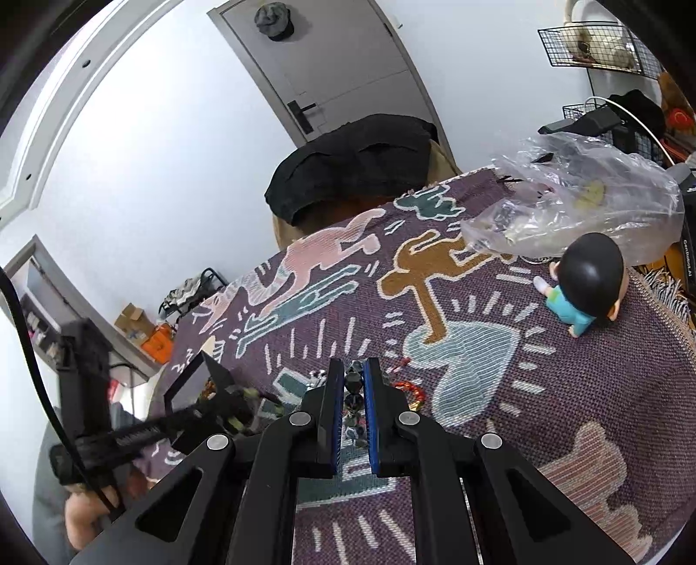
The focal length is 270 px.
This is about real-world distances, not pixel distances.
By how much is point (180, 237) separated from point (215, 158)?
665 mm

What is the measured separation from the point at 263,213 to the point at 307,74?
0.981 metres

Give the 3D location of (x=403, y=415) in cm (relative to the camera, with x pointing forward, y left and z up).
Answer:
(8.0, -1.7, -3.8)

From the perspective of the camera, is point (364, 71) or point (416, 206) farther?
point (364, 71)

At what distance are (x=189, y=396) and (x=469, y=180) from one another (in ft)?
1.941

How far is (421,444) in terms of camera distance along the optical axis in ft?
0.218

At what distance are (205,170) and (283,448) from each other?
1886mm

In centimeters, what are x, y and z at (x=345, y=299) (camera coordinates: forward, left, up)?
(36.6, 0.9, 0.0)

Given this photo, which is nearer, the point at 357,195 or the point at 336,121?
the point at 357,195

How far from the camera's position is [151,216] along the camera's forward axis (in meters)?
1.525

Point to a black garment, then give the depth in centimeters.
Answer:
[357,161], 62.9 centimeters

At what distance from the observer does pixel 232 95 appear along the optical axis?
1.156 meters

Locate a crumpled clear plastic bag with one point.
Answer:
(587,204)

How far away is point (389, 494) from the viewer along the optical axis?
0.167m

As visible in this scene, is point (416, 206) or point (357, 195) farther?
point (357, 195)

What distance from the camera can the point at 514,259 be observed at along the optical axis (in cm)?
27.1

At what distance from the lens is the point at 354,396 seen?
0.121 m

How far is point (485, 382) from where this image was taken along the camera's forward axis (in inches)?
7.81

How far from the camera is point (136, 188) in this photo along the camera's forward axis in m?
1.361
